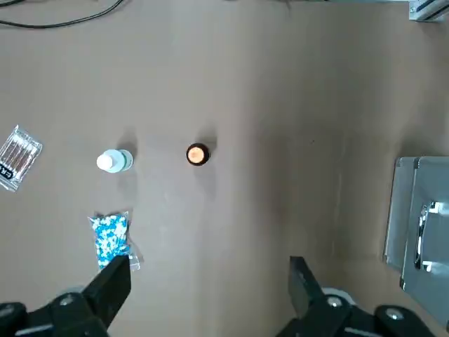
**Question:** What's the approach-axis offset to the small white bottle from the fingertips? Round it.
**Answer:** Around 36 cm.

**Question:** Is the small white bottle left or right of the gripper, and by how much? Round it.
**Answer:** 21 cm to the left.

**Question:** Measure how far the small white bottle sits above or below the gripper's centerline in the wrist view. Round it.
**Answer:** 3 cm up.

